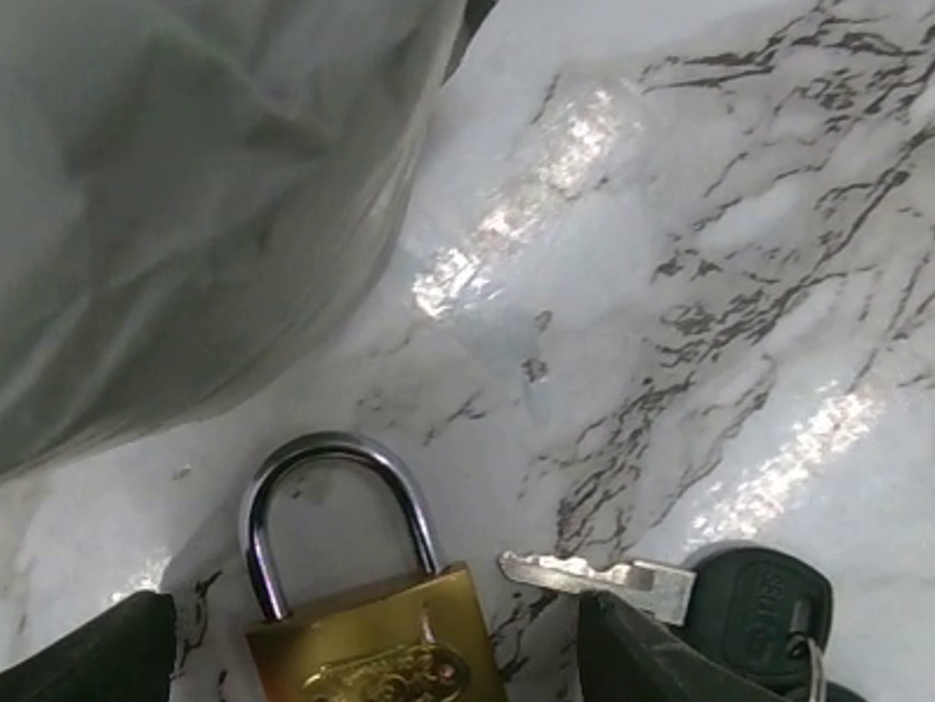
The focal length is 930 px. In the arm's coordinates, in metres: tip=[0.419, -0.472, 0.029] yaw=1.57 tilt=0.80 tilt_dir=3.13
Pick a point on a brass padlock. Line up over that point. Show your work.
Brass padlock: pixel (378, 679)
Going straight down, the gripper lands at: (374, 608)
Error right in the image ≈ 0.001 m
Error up in the image ≈ -0.010 m
Image right, in the arm's axes = (cos(yaw), sin(yaw)) = (cos(1.57), sin(1.57)) = (0.001, 1.000)
Image up, in the arm's axes = (-sin(yaw), cos(yaw)) = (-1.000, 0.001)
Move = error right · image right + error up · image up = 0.001 · (0.001, 1.000) + (-0.010) · (-1.000, 0.001) = (0.010, 0.001) m
Goal = tip + move = (0.419, -0.472) + (0.010, 0.001) = (0.429, -0.471) m
Distance to move = √(0.010² + 0.001²) = 0.010 m
Lined up already (within 0.02 m)? 0.010 < 0.02, so yes
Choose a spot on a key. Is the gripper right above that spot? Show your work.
Key: pixel (655, 587)
Going straight down, the gripper lands at: (374, 608)
Error right in the image ≈ 0.046 m
Error up in the image ≈ 0.003 m
Image right, in the arm's axes = (cos(yaw), sin(yaw)) = (cos(1.57), sin(1.57)) = (0.001, 1.000)
Image up, in the arm's axes = (-sin(yaw), cos(yaw)) = (-1.000, 0.001)
Move = error right · image right + error up · image up = 0.046 · (0.001, 1.000) + 0.003 · (-1.000, 0.001) = (-0.003, 0.046) m
Goal = tip + move = (0.419, -0.472) + (-0.003, 0.046) = (0.416, -0.426) m
Distance to move = √((-0.003)² + 0.046²) = 0.046 m
Lined up (within 0.02 m)? 0.046 ≥ 0.02, so no
